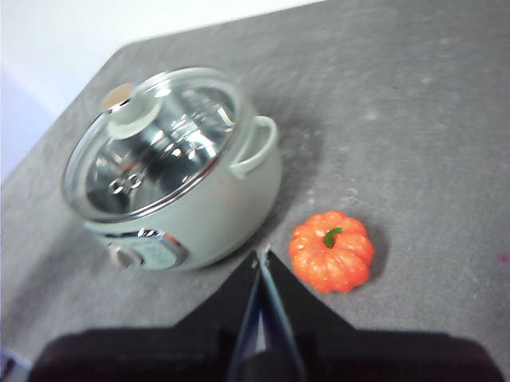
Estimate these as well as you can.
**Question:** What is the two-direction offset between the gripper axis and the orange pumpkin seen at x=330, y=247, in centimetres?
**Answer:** Aligning the claw with the orange pumpkin seen at x=330, y=247 in gripper coordinates takes 6.5 cm to the right and 10.0 cm down.

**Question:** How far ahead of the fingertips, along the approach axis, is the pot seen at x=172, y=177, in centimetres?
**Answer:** The pot seen at x=172, y=177 is 39.6 cm ahead.

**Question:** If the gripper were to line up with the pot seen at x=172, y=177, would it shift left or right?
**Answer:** Left, I think.

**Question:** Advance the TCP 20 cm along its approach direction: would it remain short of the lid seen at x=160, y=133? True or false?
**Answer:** true

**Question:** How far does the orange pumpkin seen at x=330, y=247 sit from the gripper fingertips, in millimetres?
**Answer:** About 216 mm from the orange pumpkin seen at x=330, y=247.

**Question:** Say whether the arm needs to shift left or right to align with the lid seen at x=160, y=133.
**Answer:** Left for the lid seen at x=160, y=133.

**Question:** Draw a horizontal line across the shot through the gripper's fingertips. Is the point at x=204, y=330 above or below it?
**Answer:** The point at x=204, y=330 appears below the gripper's fingertips in the shot.

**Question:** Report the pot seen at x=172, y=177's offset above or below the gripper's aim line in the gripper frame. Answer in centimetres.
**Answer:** The up/down move of the end effector in its own frame that lines it up with the pot seen at x=172, y=177 is 10.5 cm down.

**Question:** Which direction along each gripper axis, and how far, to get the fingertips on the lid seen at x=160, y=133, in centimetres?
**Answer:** The TCP reaches the lid seen at x=160, y=133 after a tool-frame translation of 14.3 cm to the left, 3.8 cm down and 39.2 cm forward.

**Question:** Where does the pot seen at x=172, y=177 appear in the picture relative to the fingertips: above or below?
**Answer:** The pot seen at x=172, y=177 appears above the fingertips in the picture.

